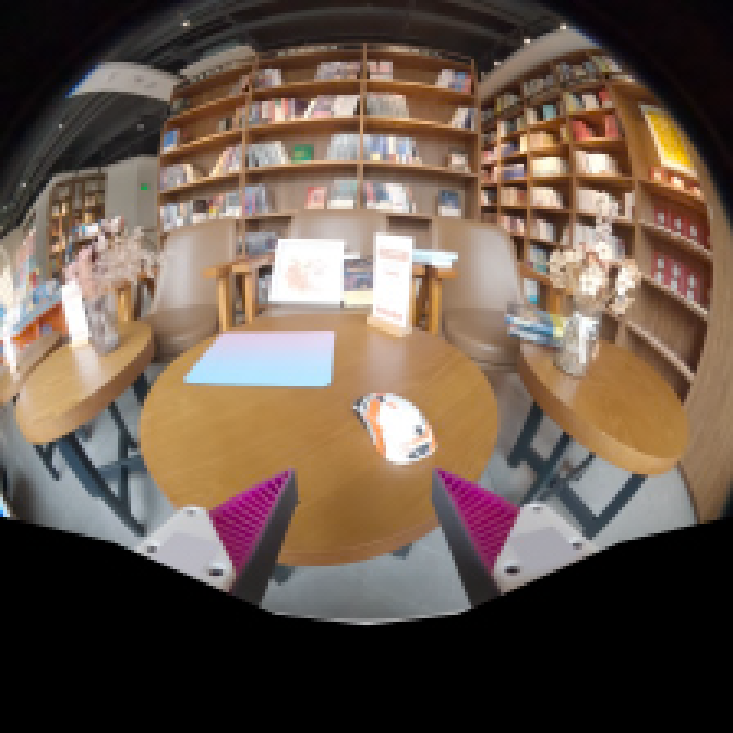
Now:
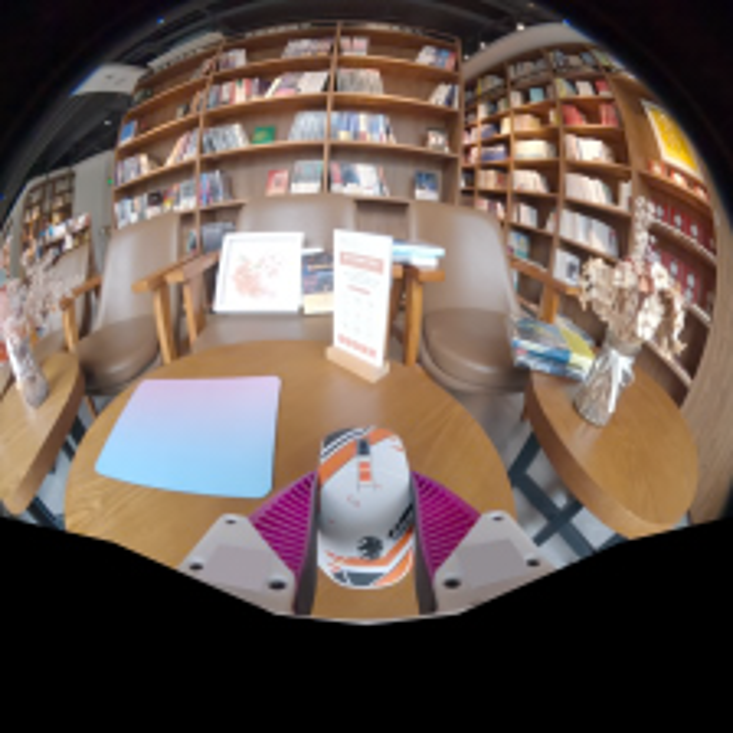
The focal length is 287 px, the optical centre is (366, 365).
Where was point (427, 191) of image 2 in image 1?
[450, 208]
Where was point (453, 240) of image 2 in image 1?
[469, 250]
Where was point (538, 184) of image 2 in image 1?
[553, 200]
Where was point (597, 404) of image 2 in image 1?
[571, 358]
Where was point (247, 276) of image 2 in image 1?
[297, 274]
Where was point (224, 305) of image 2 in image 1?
[277, 297]
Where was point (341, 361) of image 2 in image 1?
[378, 325]
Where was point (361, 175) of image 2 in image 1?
[391, 193]
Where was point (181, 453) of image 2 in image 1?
[263, 367]
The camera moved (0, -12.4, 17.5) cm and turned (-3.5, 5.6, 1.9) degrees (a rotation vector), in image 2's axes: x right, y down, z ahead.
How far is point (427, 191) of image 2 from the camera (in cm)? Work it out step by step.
Same point in image 1: (450, 208)
Lens distortion: too large to triangulate
Estimated depth ≈ 166.4 cm
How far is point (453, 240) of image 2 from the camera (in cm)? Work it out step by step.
Same point in image 1: (469, 250)
Lens distortion: too large to triangulate
Estimated depth ≈ 97.7 cm
